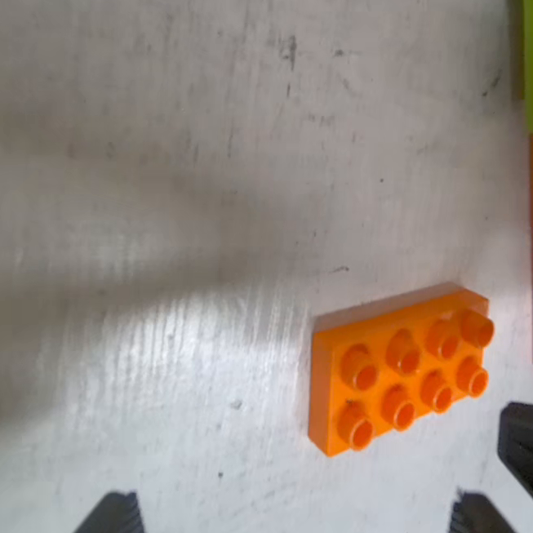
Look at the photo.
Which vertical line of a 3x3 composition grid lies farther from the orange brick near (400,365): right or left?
left
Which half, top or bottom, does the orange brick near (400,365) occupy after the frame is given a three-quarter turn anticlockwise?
bottom
